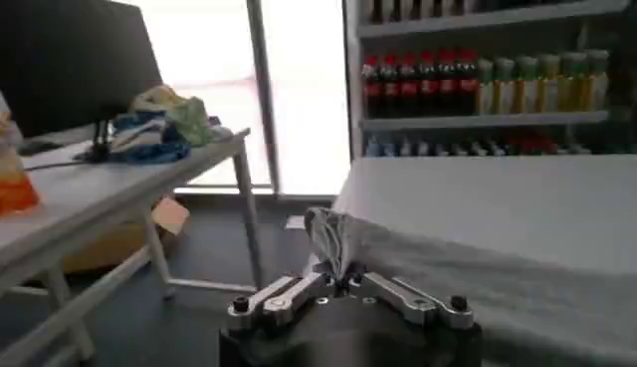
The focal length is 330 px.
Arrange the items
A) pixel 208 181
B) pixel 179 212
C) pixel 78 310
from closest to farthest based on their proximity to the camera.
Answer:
pixel 78 310, pixel 179 212, pixel 208 181

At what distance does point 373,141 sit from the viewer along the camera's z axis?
1.625 m

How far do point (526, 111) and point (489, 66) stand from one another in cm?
21.9

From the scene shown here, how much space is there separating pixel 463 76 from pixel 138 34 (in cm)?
115.8

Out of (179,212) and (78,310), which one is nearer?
(78,310)

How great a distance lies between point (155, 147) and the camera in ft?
2.611

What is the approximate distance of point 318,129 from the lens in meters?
2.115

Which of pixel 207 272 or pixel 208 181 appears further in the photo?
pixel 208 181

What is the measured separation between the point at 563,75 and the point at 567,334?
1.295 meters

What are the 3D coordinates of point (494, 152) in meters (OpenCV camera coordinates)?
(0.704, -0.144, 1.317)

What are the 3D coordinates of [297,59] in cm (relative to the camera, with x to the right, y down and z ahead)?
(-13.5, -77.6, 198.3)

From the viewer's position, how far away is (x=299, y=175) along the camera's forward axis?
226.6 cm

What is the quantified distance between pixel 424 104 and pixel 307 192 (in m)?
1.170

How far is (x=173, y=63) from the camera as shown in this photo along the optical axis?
2.164 metres

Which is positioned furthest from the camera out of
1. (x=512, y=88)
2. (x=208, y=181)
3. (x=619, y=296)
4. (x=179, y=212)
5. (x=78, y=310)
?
(x=208, y=181)

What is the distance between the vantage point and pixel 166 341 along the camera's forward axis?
1266 mm

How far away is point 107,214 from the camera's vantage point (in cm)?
59.9

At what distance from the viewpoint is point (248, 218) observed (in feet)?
4.027

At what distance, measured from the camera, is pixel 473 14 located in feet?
3.809

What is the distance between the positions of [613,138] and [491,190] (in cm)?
108.3

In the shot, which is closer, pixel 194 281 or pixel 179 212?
pixel 194 281

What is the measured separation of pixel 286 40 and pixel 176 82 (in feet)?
2.702

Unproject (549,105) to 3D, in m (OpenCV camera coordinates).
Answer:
(0.851, -0.305, 1.203)
